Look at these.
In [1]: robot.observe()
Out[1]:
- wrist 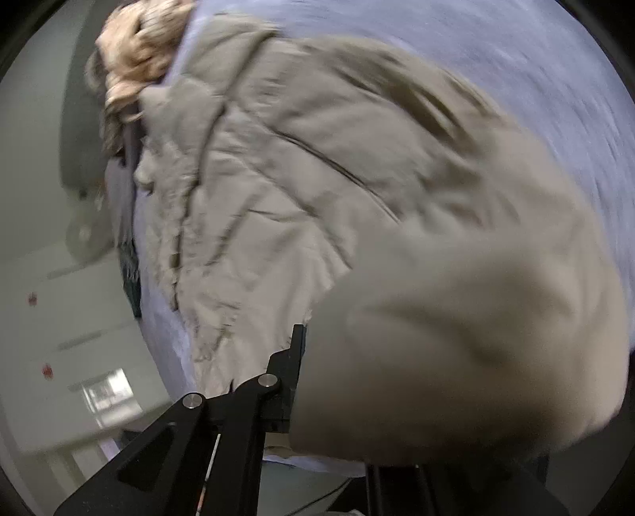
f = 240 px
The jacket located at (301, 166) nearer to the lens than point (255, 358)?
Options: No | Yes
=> Yes
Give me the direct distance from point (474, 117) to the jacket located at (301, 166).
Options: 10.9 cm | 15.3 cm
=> 10.9 cm
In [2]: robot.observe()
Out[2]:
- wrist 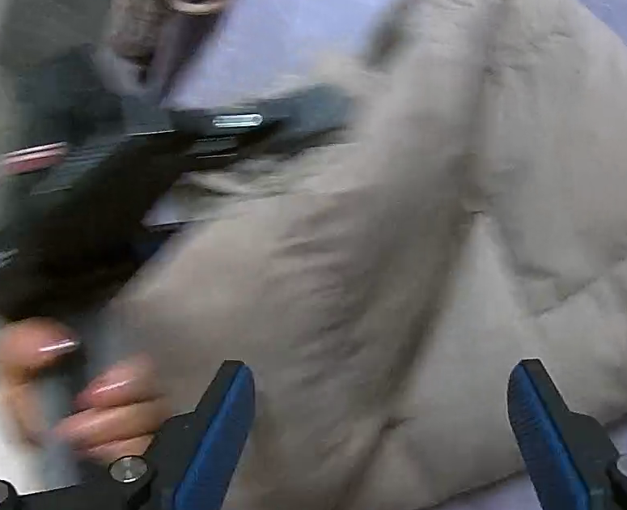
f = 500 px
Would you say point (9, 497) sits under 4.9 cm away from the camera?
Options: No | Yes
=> No
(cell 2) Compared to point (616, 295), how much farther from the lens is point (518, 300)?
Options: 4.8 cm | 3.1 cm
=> 3.1 cm
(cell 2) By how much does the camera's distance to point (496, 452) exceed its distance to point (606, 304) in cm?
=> 2.9 cm
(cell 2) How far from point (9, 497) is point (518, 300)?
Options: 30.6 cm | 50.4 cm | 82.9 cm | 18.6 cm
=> 18.6 cm
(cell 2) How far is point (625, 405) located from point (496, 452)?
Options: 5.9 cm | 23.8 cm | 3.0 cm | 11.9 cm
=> 5.9 cm
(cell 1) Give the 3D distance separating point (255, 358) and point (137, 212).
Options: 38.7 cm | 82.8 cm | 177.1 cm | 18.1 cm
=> 82.8 cm
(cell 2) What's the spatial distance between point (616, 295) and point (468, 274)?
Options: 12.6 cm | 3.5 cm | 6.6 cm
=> 6.6 cm
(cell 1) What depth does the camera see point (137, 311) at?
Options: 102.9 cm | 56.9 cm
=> 102.9 cm
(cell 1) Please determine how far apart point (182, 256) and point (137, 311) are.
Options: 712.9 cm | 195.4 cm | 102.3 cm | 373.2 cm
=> 102.3 cm
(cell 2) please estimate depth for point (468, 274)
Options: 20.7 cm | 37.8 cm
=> 20.7 cm
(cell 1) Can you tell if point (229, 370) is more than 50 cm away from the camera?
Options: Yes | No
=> No
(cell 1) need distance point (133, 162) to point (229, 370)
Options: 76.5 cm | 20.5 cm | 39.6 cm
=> 76.5 cm
